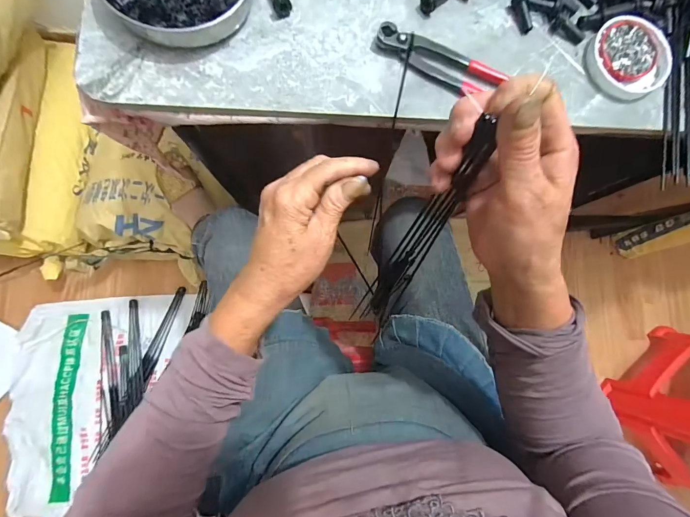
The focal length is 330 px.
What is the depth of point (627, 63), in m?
0.354
